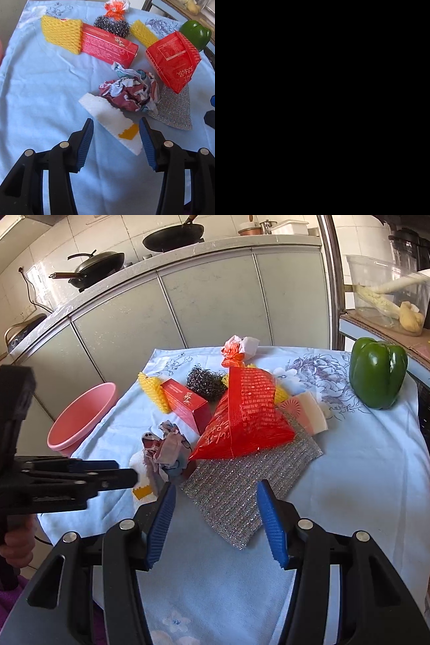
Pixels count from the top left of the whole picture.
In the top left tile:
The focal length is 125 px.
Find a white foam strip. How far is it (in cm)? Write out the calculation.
Location: (106, 116)
Edge pixels: (106, 130), (122, 112)
Size in the image = sqrt((122 - 106)^2 + (130 - 112)^2) = 24 px
Actual size ≈ 2.8 cm
Distance = focal length * actual size / size in the image = 125 * 2.8 / 24 = 14.6 cm
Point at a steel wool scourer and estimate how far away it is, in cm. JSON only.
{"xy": [112, 26], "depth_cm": 18.8}
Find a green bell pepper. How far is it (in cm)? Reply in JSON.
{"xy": [196, 34], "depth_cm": 25.2}
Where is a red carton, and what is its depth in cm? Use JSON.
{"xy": [108, 46], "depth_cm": 17.6}
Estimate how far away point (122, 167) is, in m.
0.132
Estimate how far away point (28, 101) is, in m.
0.138
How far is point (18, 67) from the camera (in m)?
0.153
